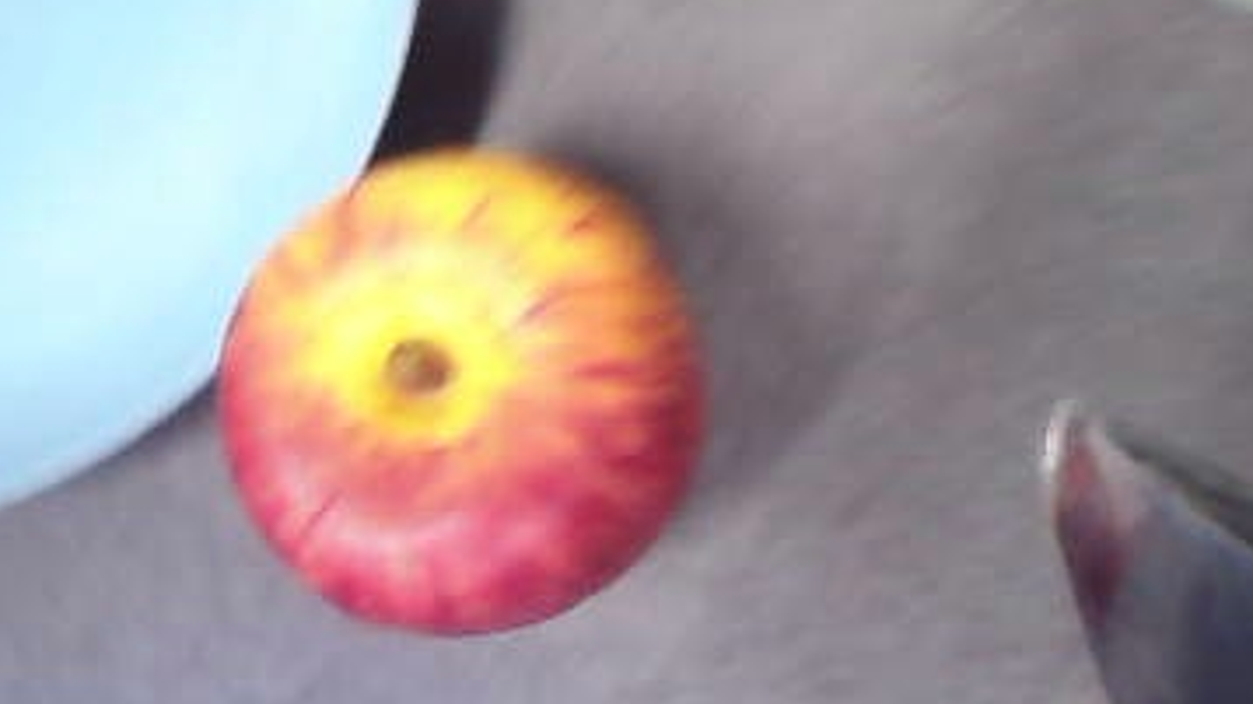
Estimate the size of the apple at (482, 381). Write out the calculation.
Real size ≈ 6.5 cm
Edges: (264, 527), (660, 263)
Size in the image = √((660 - 264)² + (527 - 263)²) = 476 px
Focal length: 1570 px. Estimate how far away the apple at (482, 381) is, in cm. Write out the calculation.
Distance = focal length · real size / size in the image = 1570 · 6.5 / 476 = 21.4 cm
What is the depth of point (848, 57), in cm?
28.0
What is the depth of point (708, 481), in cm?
26.7
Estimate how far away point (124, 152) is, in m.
0.292
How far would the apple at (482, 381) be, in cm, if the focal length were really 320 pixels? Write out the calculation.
Distance = focal length · real size / size in the image = 320 · 6.5 / 476 = 4.4 cm
